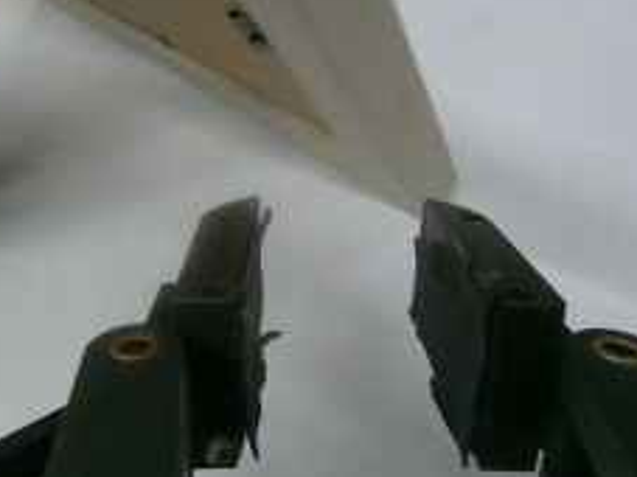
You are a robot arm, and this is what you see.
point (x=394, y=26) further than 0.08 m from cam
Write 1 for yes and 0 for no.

1

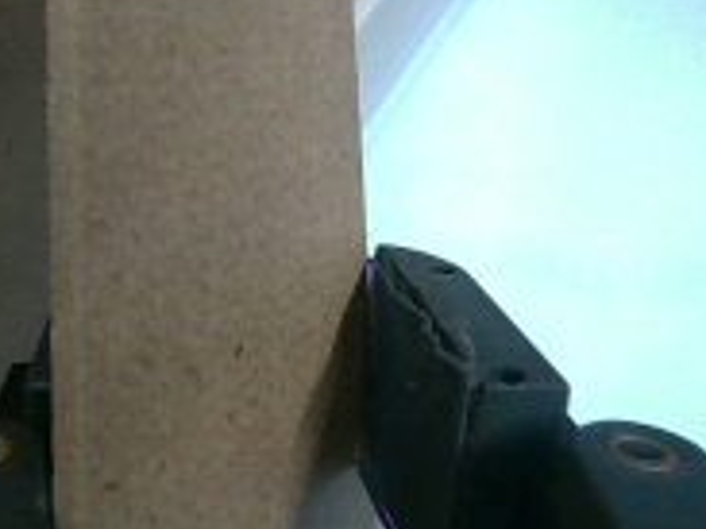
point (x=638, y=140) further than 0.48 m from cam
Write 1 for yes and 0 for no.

0

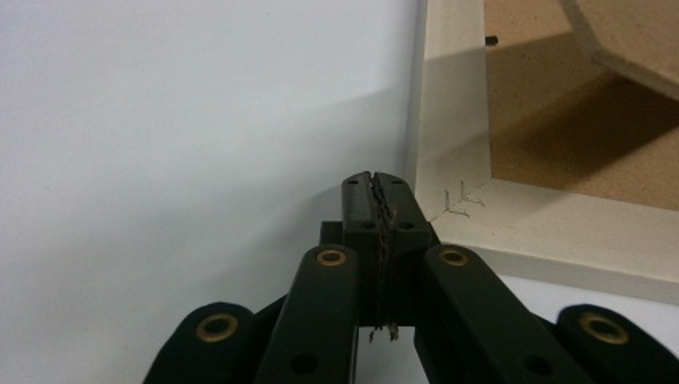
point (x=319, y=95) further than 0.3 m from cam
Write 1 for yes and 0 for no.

0

